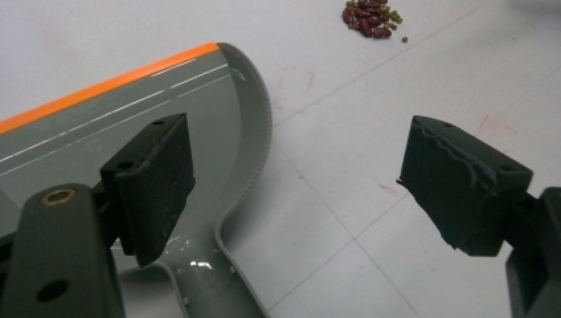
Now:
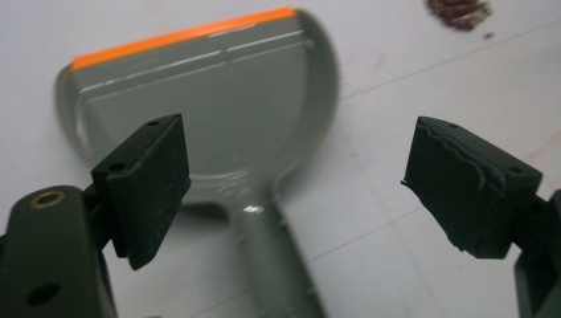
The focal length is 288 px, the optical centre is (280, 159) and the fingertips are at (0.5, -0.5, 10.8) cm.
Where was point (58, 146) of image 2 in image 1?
out of view
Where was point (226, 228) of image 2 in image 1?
[170, 292]
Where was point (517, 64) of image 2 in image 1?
[436, 61]
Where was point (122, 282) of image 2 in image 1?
out of view
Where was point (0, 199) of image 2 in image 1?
out of view
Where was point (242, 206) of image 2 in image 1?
[183, 263]
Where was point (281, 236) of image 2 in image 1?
[235, 285]
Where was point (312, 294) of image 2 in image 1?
out of view
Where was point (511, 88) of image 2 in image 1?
[436, 83]
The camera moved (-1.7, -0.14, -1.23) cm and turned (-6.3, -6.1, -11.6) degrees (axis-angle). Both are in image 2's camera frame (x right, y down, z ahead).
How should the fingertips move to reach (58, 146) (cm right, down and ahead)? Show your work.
In image 1: out of view, so can't triangulate
Depth by eye ≈ 18.7 cm
Right of the camera ≈ -14.6 cm
Down from the camera ≈ -0.8 cm
Offset = (right, down, depth) − fingertips = (-14.6, -0.8, 18.7) − (0.5, -0.5, 10.8) = (-15.1, -0.3, 7.9) cm
Would closing now pinch that exact spot? no
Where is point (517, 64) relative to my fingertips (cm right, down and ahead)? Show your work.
In image 1: (436, 61)
Lens distortion: small
Corrected for the turn = (436, 61) rotated by (6.3, 6.1, 11.6) degrees = (508, 57)
Disparity in x = 508 − 517 = -9 px, too small to triangulate
Depth by eye ≈ 23.2 cm
Right of the camera ≈ 19.3 cm
Down from the camera ≈ -7.7 cm
Offset = (right, down, depth) − fingertips = (19.3, -7.7, 23.2) − (0.5, -0.5, 10.8) = (18.8, -7.2, 12.4) cm
Would closing now pinch that exact spot? no
